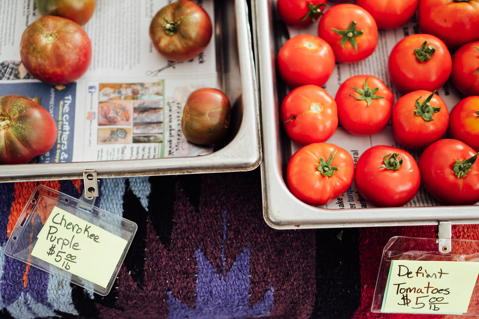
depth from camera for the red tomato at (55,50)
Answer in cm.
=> Maybe 43.2 centimeters.
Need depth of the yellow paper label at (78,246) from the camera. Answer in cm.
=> Maybe 43.0 centimeters.
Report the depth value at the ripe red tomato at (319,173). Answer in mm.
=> Roughly 394 millimeters.
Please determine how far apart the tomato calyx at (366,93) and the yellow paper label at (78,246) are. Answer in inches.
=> 12.2 inches
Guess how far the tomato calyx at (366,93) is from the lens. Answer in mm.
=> It's roughly 418 millimeters from the lens.
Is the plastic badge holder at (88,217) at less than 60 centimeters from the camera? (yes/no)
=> yes
